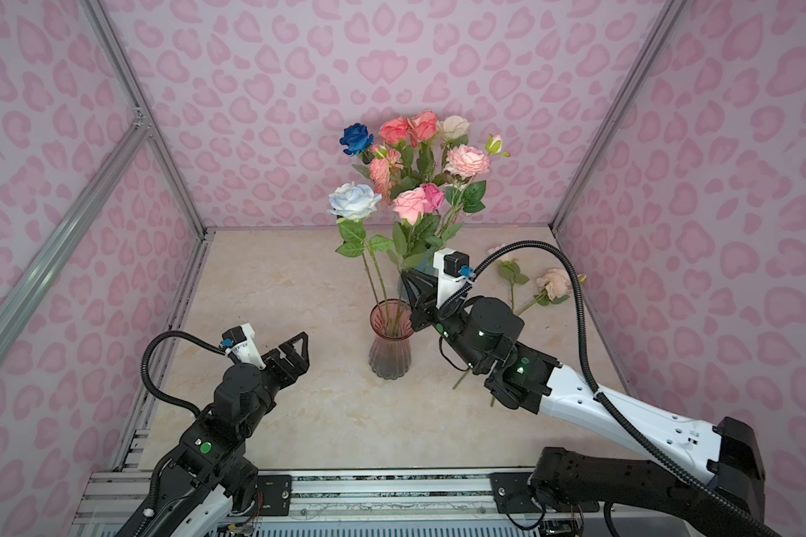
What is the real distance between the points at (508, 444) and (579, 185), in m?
0.766
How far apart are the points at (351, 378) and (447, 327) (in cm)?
40.5
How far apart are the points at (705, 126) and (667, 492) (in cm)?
68.9
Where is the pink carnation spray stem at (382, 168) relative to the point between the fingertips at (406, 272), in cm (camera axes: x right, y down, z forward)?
-3.9, -20.9, 8.3
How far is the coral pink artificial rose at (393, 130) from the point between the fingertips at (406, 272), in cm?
33.3
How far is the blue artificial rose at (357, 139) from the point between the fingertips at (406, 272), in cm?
31.3
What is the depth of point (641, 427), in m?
0.444
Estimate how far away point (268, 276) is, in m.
1.109
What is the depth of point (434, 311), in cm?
60.3
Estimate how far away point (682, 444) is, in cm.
42.3
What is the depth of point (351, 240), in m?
0.674
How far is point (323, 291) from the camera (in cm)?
108.0
